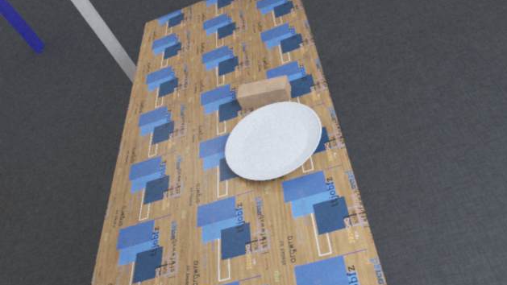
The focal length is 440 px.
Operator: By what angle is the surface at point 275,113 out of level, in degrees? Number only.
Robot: 23
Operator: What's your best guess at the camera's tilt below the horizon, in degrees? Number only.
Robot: 43
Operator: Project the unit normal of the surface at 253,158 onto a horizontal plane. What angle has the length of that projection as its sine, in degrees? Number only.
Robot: 0
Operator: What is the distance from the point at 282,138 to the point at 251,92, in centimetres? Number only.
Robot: 17.2
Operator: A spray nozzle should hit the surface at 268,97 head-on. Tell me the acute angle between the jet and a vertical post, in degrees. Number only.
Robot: 90
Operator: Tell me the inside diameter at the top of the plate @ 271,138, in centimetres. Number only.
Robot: 23.2
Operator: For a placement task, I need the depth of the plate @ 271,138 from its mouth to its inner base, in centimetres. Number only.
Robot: 1.7
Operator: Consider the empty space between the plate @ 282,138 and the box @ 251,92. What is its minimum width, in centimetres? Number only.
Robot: 2.4
